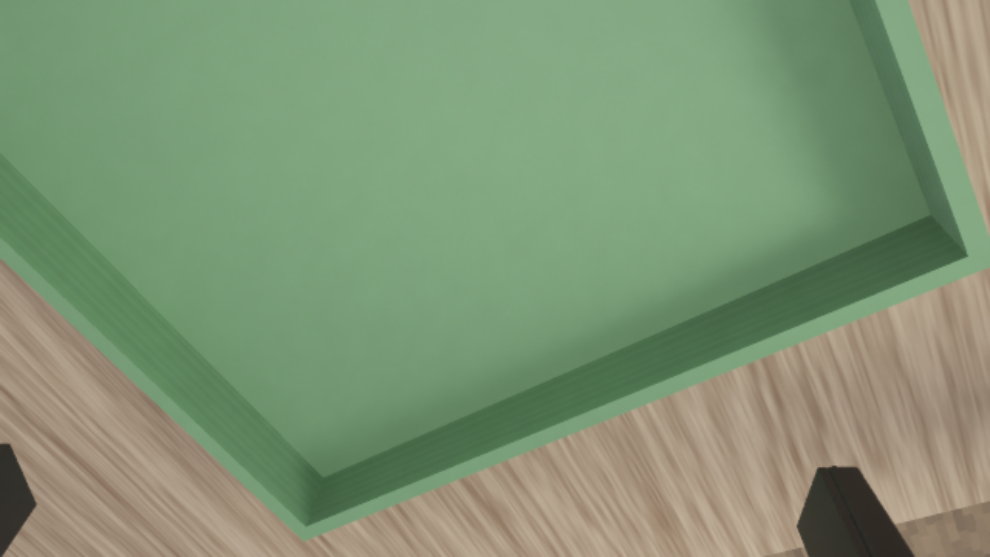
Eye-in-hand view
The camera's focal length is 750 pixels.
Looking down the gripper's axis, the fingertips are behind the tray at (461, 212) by 13.9 centimeters.
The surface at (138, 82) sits 17.5 centimeters from the gripper's fingertips.
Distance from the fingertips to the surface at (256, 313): 17.7 centimeters.
